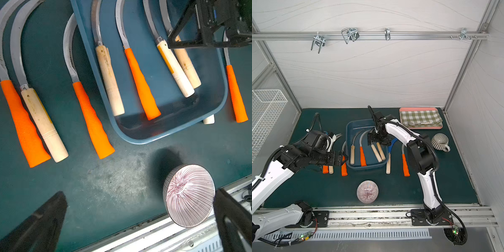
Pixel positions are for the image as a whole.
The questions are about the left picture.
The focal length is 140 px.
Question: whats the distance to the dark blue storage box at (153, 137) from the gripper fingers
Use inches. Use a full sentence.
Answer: Right now, the dark blue storage box at (153, 137) is 6 inches from the gripper tips.

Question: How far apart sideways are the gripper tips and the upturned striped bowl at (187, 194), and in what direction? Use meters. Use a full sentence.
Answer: Measured left/right from the fingertips, the upturned striped bowl at (187, 194) sits 0.12 meters to the right.

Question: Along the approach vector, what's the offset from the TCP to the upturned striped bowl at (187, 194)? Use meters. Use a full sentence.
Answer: The gripper's remaining advance to be level with the upturned striped bowl at (187, 194) is 0.16 meters.

